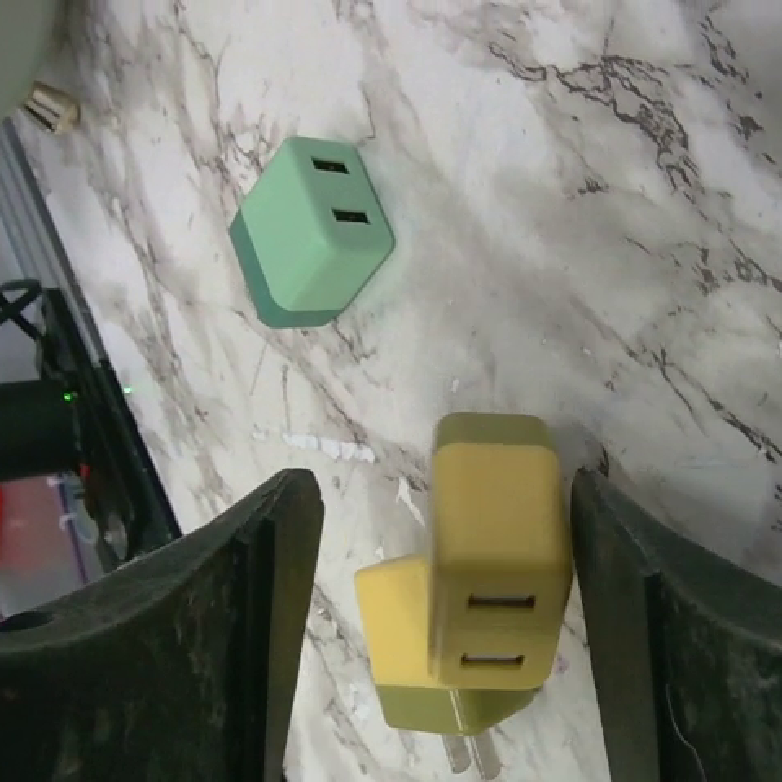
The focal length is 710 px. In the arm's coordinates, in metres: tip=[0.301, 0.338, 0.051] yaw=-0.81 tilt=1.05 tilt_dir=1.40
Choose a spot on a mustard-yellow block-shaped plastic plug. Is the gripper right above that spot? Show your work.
Mustard-yellow block-shaped plastic plug: pixel (500, 530)
Spot straight below the gripper: (555, 460)
Error right in the image ≈ 0.017 m (measured in the arm's xy plane; from this camera angle, the point appears left of the landing spot)
Error up in the image ≈ -0.007 m
Image right, in the arm's axes = (cos(yaw), sin(yaw)) = (cos(-0.81), sin(-0.81)) = (0.689, -0.724)
Image up, in the arm's axes = (-sin(yaw), cos(yaw)) = (0.724, 0.689)
Move = error right × image right + error up × image up = 0.017 × (0.689, -0.724) + (-0.007) × (0.724, 0.689) = (0.007, -0.017) m
Goal = tip + move = (0.301, 0.338) + (0.007, -0.017) = (0.308, 0.321) m
Length of the move = √(0.007² + (-0.017)²) = 0.018 m
Lined up (within 0.02 m)? 0.018 < 0.02, so yes
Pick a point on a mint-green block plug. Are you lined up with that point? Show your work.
Mint-green block plug: pixel (308, 232)
Spot straight below the gripper: (555, 460)
Error right in the image ≈ -0.066 m
Error up in the image ≈ 0.059 m
Image right, in the arm's axes = (cos(yaw), sin(yaw)) = (cos(-0.81), sin(-0.81)) = (0.689, -0.724)
Image up, in the arm's axes = (-sin(yaw), cos(yaw)) = (0.724, 0.689)
Move = error right × image right + error up × image up = -0.066 × (0.689, -0.724) + 0.059 × (0.724, 0.689) = (-0.003, 0.088) m
Goal = tip + move = (0.301, 0.338) + (-0.003, 0.088) = (0.298, 0.426) m
Length of the move = √((-0.003)² + 0.088²) = 0.088 m
Lined up (within 0.02 m)? 0.088 ≥ 0.02, so no
